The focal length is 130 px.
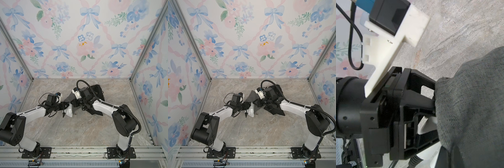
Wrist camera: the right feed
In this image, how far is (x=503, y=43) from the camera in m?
0.20

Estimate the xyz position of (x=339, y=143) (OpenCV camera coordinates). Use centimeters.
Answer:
(-27.1, 19.5, 56.2)

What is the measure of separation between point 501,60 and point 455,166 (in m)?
0.10

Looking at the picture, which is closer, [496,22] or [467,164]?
[467,164]

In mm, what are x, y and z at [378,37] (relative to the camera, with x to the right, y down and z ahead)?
(-36, -40, 133)

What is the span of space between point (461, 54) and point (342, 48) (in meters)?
0.46

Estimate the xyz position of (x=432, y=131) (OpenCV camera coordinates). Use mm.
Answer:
(15, 49, 149)

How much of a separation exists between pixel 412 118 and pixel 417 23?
85 mm

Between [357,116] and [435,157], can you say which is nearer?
[357,116]

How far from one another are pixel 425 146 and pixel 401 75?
8.0cm

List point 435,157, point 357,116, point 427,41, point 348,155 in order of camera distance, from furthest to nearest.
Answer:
point 348,155 > point 427,41 > point 435,157 > point 357,116

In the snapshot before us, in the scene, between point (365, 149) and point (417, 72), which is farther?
point (417, 72)

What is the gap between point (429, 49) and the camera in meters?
0.33

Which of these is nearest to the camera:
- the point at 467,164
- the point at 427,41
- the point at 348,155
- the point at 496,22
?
the point at 467,164

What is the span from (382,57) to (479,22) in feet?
0.69

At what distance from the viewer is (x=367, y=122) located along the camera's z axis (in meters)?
0.12

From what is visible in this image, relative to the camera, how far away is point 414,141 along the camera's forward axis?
13.7 cm

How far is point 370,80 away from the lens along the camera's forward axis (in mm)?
131

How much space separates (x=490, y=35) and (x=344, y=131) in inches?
9.68

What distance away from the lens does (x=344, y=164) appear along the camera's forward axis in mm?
447

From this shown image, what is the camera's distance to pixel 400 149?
13.0 centimetres

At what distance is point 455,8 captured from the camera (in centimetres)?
30.4

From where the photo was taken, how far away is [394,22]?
127 millimetres
